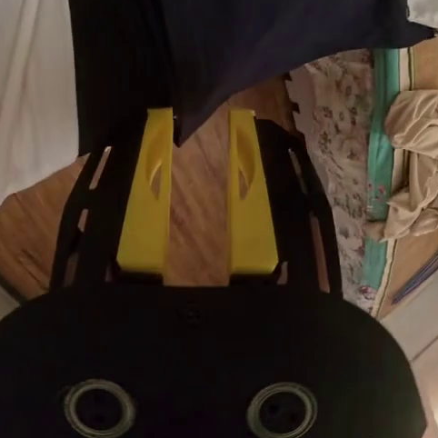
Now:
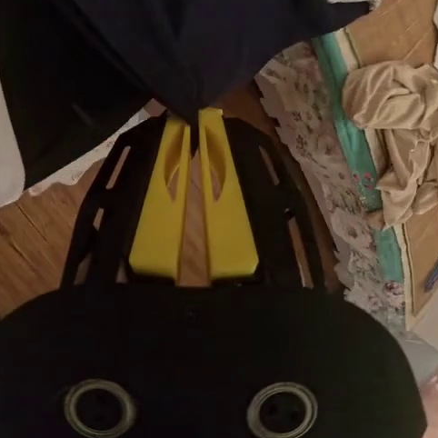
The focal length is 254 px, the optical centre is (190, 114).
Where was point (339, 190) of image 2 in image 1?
[346, 191]
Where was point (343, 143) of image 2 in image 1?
[371, 154]
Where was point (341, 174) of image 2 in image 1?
[355, 180]
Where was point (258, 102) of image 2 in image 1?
[283, 84]
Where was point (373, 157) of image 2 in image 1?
[393, 174]
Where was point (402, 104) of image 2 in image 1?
[436, 134]
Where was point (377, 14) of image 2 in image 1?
out of view
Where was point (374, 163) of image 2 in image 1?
[392, 179]
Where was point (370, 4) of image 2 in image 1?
[437, 32]
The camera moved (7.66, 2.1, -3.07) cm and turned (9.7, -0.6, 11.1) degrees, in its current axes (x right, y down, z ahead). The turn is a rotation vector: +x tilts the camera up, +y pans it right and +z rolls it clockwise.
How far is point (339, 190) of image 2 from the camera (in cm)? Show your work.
Match in image 1: (346, 191)
Lens distortion: too large to triangulate
Estimated depth: about 56.4 cm
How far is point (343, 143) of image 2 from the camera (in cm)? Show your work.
Match in image 1: (371, 154)
Lens distortion: too large to triangulate
Estimated depth: about 42.7 cm
